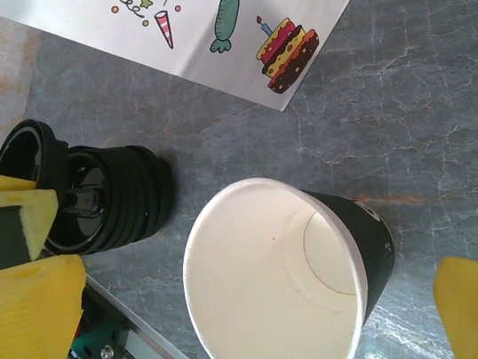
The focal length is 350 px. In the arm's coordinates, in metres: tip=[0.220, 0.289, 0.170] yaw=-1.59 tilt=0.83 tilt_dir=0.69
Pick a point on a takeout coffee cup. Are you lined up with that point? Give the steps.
Takeout coffee cup: at (288, 266)
Spot straight below the gripper: (358, 241)
Offset right in the image ~ -0.064 m
Offset up in the image ~ -0.025 m
Image right, in the arm's axes = (cos(yaw), sin(yaw)) = (cos(-1.59), sin(-1.59)) = (-0.019, -1.000)
Image up, in the arm's axes = (-sin(yaw), cos(yaw)) = (1.000, -0.019)
Move = offset right * image right + offset up * image up = -0.064 * (-0.019, -1.000) + (-0.025) * (1.000, -0.019) = (-0.024, 0.064) m
Goal = tip + move = (0.220, 0.289) + (-0.024, 0.064) = (0.196, 0.353) m
Distance to move = sqrt((-0.024)**2 + 0.064**2) = 0.068 m
Lined up (within 0.02 m)? 0.068 >= 0.02, so no
